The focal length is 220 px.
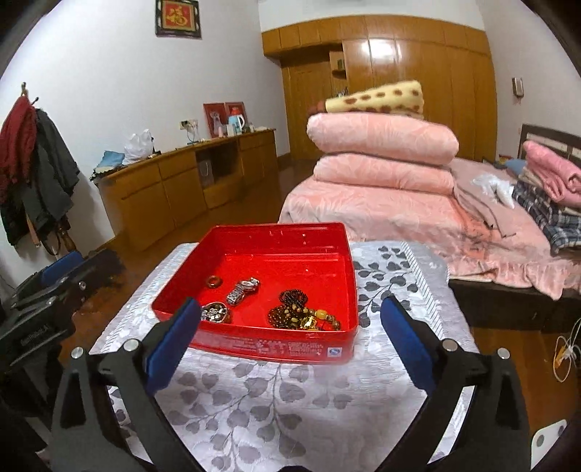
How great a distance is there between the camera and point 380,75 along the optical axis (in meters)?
2.304

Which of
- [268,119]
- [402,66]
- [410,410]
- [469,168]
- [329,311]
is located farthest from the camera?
[268,119]

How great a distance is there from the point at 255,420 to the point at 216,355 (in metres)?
0.103

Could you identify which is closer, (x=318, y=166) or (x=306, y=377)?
(x=306, y=377)

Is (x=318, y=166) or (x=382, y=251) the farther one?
(x=318, y=166)

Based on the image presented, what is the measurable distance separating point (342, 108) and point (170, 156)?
1326 mm

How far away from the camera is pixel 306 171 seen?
3.026 metres

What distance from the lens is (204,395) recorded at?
0.192m

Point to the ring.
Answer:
[214,281]

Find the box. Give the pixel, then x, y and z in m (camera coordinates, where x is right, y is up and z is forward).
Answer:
(276, 232), at (-0.027, 0.011, 0.406)

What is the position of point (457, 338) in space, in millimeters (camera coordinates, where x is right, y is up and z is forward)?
(219, -132, 211)

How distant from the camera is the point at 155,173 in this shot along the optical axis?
4.527 ft

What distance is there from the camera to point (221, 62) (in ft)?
6.902

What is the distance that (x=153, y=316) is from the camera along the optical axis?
0.301 meters

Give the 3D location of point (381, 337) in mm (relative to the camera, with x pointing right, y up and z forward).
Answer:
(113, -125, 245)

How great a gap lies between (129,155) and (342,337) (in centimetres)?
179.9

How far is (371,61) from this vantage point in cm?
223.2

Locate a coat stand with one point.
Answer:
[40, 174]

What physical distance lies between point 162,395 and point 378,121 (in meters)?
0.998

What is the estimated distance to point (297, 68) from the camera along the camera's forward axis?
3.129 meters
